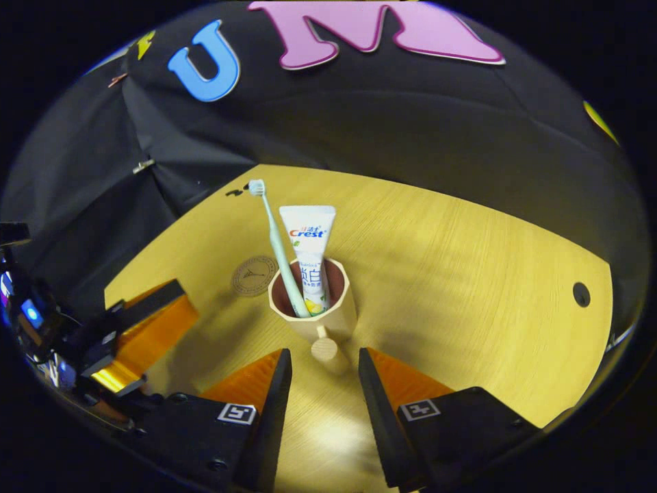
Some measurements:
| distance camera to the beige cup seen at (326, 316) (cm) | 15.9 |
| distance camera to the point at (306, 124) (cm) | 43.9 |
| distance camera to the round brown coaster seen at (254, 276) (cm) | 33.5 |
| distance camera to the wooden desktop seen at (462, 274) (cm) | 25.9 |
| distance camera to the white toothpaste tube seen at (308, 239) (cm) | 16.2 |
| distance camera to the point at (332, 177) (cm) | 54.4 |
